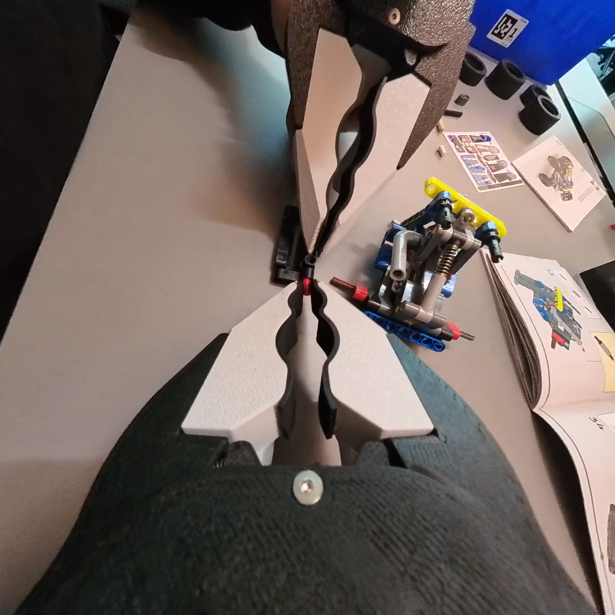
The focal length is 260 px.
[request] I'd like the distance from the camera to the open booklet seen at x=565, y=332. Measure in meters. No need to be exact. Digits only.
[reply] 0.21
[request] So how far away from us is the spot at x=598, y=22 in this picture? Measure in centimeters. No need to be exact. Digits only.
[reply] 34
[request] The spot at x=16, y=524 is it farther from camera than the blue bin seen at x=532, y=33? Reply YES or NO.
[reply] NO.
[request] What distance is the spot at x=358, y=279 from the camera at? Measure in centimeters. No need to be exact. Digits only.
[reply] 18
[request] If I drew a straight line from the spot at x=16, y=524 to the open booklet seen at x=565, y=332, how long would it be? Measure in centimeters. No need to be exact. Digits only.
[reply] 34
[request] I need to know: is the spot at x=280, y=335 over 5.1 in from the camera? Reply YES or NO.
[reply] NO.
